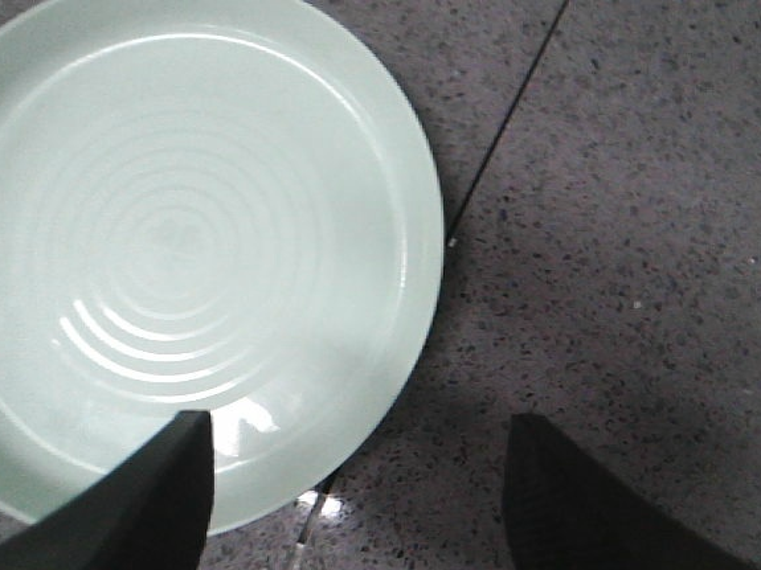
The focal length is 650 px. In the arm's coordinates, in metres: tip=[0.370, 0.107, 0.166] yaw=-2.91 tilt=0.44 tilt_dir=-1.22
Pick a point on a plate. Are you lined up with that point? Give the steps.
Plate: at (193, 201)
Going straight down, the gripper lands at: (372, 408)
Offset right in the picture ≈ -0.065 m
Offset up in the picture ≈ 0.069 m
Picture right, in the arm's axes = (cos(yaw), sin(yaw)) = (cos(-2.91), sin(-2.91)) = (-0.973, -0.230)
Picture up, in the arm's axes = (-sin(yaw), cos(yaw)) = (0.230, -0.973)
Move = offset right * picture right + offset up * picture up = -0.065 * (-0.973, -0.230) + 0.069 * (0.230, -0.973) = (0.079, -0.052) m
Target = tip + move = (0.370, 0.107) + (0.079, -0.052) = (0.449, 0.055) m
Distance to move = sqrt(0.079^2 + (-0.052)^2) = 0.095 m
Lined up (within 0.02 m)? 0.095 >= 0.02, so no
